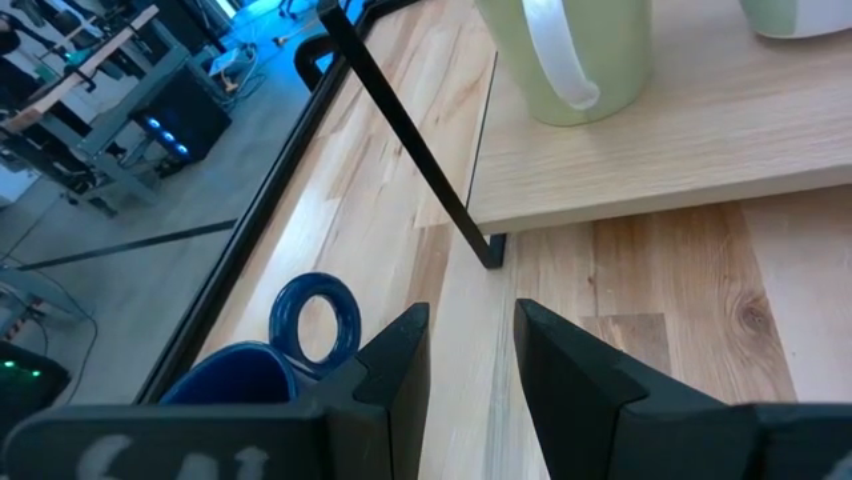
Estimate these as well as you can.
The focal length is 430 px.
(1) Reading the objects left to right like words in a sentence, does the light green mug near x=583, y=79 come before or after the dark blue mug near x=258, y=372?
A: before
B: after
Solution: B
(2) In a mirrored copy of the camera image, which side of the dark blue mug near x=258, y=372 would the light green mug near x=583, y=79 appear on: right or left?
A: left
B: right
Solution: A
